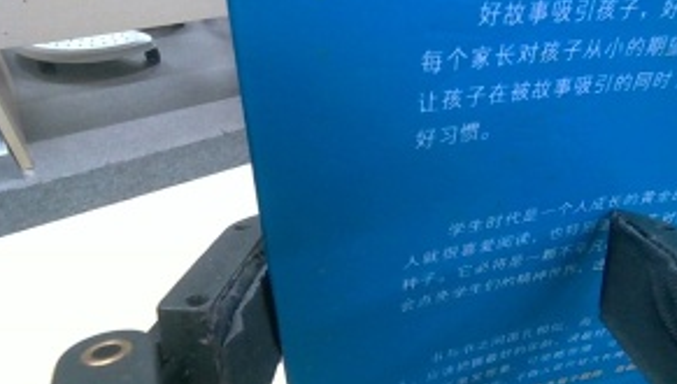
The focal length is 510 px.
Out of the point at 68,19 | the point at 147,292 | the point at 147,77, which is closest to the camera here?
the point at 147,292

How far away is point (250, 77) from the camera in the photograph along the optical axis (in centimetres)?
6.6

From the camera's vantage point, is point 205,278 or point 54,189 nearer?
point 205,278

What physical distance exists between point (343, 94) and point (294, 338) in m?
0.04

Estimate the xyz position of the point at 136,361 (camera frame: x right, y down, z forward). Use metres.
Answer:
(-0.025, 0.021, 0.064)

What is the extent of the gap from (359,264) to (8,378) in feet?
1.03

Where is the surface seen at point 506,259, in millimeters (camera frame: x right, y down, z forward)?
(32, 13, 92)

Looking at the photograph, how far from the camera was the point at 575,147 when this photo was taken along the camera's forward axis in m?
0.08

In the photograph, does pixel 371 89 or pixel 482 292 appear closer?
pixel 371 89

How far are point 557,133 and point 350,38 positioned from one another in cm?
3.9

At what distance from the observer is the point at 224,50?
2.00 m

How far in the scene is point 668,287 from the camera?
74mm

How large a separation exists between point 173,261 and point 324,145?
335 millimetres

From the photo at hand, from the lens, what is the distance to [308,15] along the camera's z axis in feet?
0.21

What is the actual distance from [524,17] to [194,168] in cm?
143.2

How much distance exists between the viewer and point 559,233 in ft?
0.30

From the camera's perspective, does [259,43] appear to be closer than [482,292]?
Yes

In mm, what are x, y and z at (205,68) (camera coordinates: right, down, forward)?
(-466, -437, 1883)

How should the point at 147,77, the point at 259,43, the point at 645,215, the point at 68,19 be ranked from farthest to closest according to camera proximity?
the point at 147,77
the point at 68,19
the point at 645,215
the point at 259,43

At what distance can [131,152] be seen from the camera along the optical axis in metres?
1.49

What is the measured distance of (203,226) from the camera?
41.1 cm

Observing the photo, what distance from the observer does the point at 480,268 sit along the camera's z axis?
9.2cm
